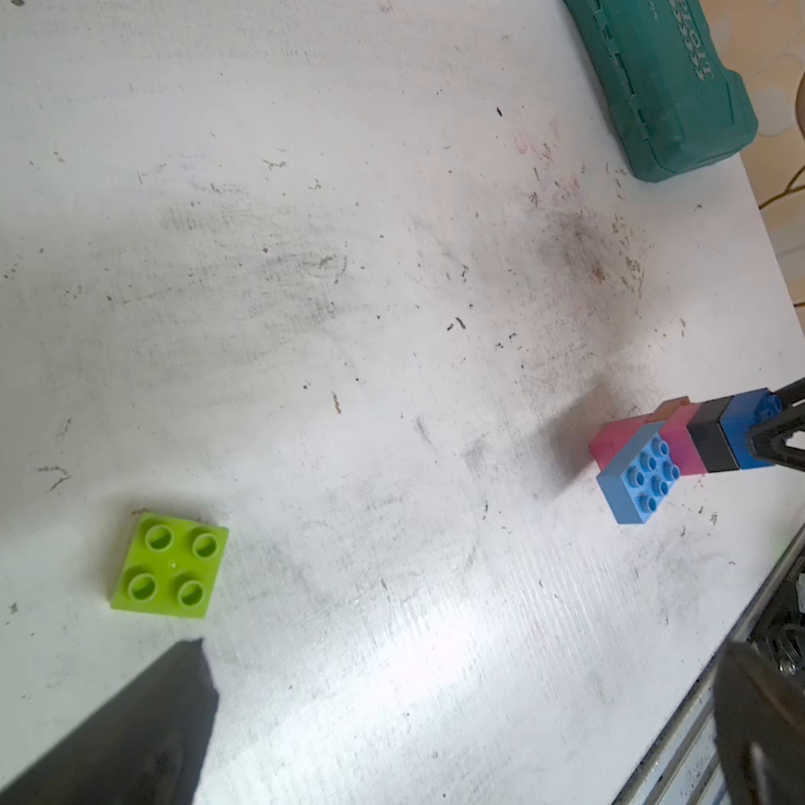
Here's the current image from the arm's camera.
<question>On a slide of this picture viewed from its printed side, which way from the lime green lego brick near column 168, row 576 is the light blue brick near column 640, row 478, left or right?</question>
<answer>right</answer>
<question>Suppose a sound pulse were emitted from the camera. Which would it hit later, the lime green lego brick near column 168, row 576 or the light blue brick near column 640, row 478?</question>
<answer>the light blue brick</answer>
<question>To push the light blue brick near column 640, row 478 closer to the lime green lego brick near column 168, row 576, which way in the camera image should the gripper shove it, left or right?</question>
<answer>left</answer>
